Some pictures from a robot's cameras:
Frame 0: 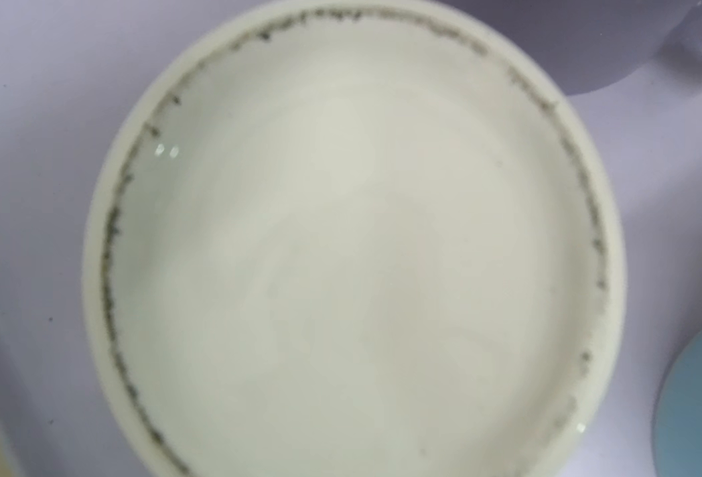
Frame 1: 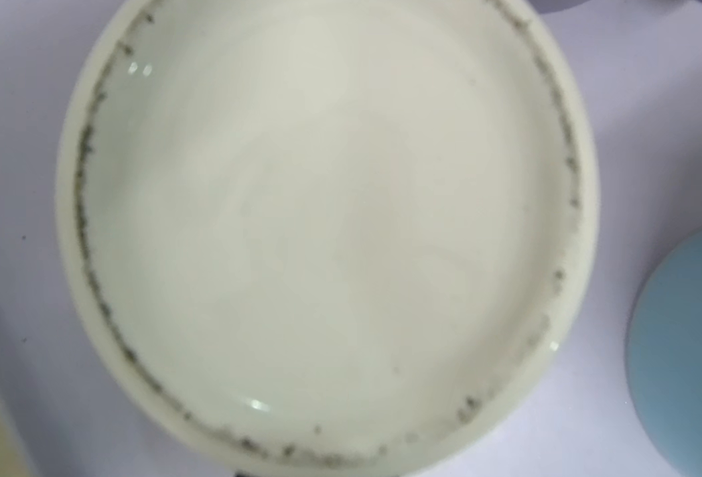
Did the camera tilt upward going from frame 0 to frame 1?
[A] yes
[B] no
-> B
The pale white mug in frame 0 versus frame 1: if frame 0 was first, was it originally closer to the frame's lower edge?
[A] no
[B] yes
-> B
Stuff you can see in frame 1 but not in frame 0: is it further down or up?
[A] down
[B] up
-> A
